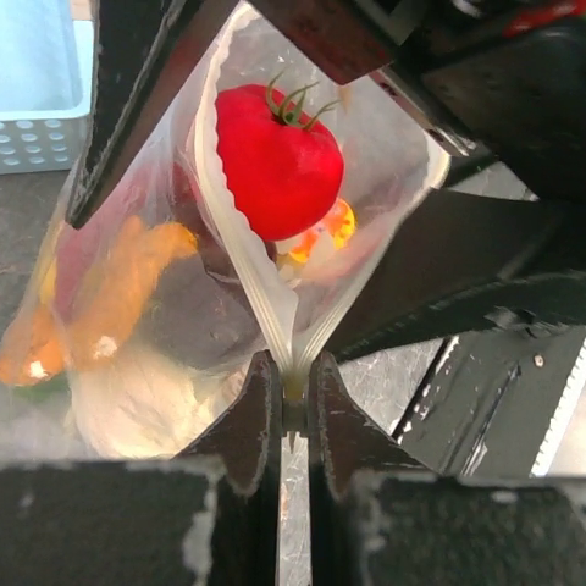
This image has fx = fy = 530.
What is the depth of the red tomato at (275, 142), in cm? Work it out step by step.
Real size ~ 6.8 cm
Edge pixels: (256, 85), (304, 229)
Size in the image = sqrt((304 - 256)**2 + (229 - 85)**2) = 152 px
Distance = focal length * real size / size in the image = 530 * 6.8 / 152 = 23.7 cm
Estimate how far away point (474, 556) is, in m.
0.03
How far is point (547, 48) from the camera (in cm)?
7.3
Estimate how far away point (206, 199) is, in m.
0.16
